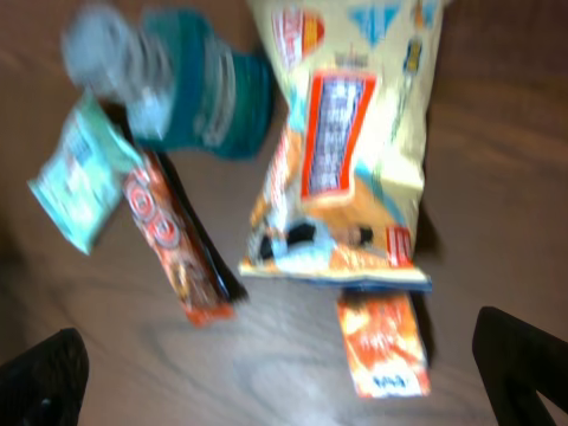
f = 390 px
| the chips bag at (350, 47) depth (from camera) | 21.9 cm |
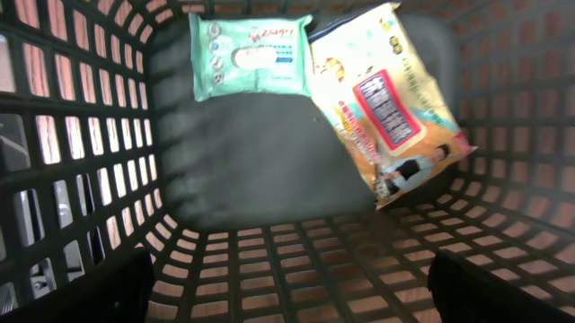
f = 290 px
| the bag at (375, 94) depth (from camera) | 32.4 cm |
